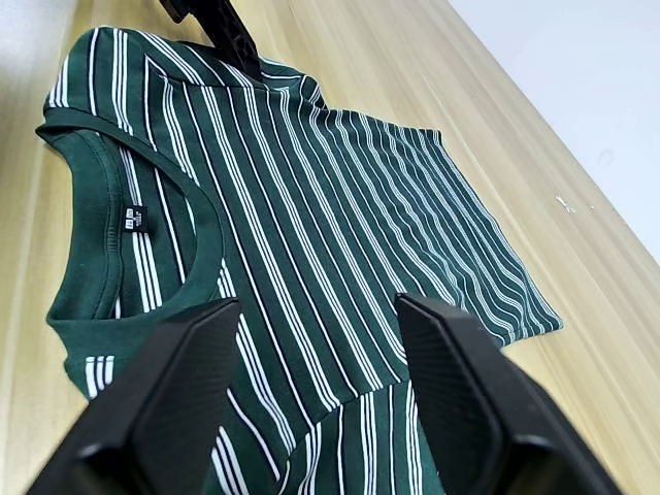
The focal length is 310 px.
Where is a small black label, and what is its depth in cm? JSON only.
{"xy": [134, 213], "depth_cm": 17.2}
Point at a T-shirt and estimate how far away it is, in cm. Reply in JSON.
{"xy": [275, 200], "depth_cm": 23.3}
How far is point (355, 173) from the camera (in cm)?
29.6
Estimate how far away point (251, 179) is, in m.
0.23
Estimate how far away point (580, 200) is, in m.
0.52
